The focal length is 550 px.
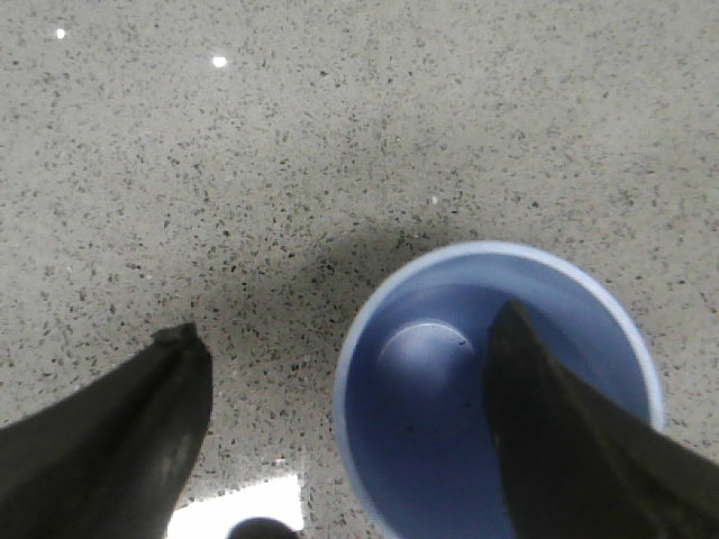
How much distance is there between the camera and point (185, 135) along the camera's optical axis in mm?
253

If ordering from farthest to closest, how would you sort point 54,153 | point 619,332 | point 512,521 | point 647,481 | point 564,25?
point 564,25
point 54,153
point 619,332
point 512,521
point 647,481

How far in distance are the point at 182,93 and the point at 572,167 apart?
0.604 feet

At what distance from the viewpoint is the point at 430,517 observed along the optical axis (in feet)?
0.484

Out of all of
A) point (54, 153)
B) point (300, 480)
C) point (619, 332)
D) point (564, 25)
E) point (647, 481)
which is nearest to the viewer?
point (647, 481)

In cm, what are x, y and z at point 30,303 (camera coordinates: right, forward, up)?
(-14.0, 23.6, -2.5)

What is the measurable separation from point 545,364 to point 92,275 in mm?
207

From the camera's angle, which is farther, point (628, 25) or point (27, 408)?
point (628, 25)

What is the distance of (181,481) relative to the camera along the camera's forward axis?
0.323 ft

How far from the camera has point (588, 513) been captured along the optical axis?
7.7cm

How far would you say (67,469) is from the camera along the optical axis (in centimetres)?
6.7

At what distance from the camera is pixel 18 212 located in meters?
0.243

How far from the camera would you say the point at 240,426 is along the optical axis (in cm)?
22.9

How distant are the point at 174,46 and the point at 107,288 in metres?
0.117

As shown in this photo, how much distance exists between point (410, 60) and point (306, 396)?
163 mm

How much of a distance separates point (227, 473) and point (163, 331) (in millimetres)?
145

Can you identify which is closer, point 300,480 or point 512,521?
point 512,521

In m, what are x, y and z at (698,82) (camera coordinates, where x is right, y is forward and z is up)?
(0.163, 0.268, 0.078)

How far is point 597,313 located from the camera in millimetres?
141

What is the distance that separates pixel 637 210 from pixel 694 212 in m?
0.026

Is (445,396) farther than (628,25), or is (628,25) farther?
(628,25)

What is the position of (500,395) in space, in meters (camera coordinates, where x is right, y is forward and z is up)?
(0.028, 0.109, -0.030)

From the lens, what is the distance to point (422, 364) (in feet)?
0.774
